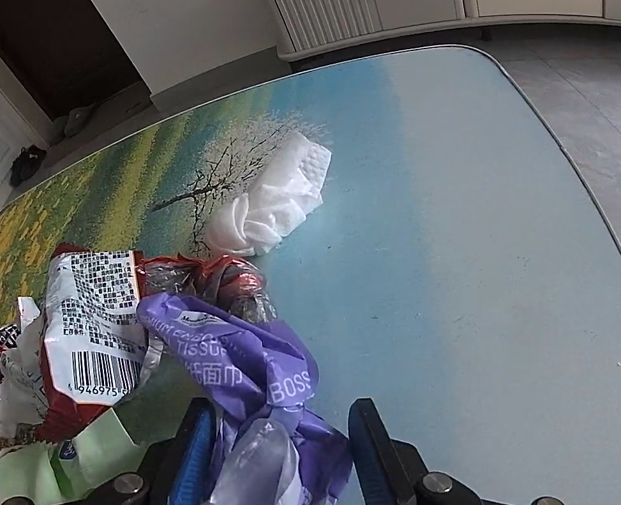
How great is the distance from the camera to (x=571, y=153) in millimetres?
791

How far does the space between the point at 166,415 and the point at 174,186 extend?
162mm

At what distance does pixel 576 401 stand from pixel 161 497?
135 millimetres

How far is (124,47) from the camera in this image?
1.34 meters

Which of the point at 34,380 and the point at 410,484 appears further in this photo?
the point at 34,380

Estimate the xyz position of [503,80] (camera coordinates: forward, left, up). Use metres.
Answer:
(0.233, -0.135, 0.124)

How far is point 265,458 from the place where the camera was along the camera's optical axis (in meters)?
0.09

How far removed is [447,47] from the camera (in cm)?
28.1

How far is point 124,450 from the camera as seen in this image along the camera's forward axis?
0.11 m

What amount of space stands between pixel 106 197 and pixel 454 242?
263 millimetres

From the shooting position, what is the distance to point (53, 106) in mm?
2036

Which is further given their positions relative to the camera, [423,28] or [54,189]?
[423,28]

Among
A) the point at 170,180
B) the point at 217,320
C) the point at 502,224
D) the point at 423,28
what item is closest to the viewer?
the point at 217,320

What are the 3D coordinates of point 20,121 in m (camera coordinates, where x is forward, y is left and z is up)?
(1.835, 1.736, 0.889)

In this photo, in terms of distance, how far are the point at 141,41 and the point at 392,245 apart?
160.9 centimetres

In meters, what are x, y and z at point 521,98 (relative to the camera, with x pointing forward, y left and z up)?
(0.217, -0.137, 0.105)

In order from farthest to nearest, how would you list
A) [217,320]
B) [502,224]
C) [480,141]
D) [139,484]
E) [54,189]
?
1. [54,189]
2. [480,141]
3. [502,224]
4. [217,320]
5. [139,484]

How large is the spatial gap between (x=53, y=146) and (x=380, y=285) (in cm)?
246.2

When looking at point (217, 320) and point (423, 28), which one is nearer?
point (217, 320)

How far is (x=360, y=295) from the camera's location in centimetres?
16.4

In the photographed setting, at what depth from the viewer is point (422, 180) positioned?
19.4 centimetres

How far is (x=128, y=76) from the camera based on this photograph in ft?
6.44

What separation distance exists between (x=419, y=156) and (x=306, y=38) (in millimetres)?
1134
